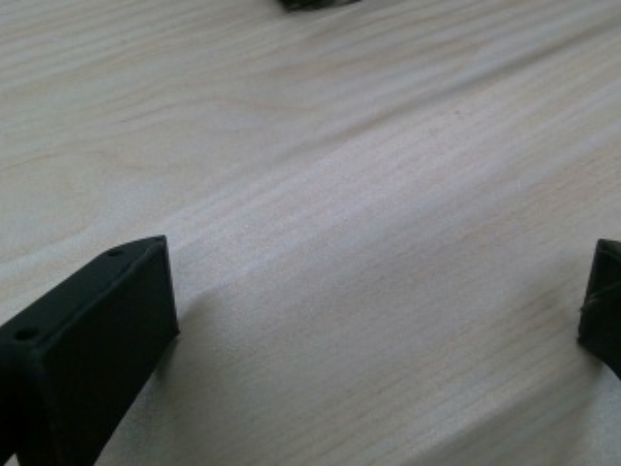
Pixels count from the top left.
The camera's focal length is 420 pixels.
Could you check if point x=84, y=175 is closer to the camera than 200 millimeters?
Yep.
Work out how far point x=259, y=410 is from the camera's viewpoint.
The depth is 93 millimeters.
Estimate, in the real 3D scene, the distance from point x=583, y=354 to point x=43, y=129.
roughly 160 millimeters
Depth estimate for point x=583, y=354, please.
93 millimeters.
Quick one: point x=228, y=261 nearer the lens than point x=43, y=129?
Yep.
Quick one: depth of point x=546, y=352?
93 millimeters.
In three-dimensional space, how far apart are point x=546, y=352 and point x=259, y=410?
Somewhere around 67 millimeters.
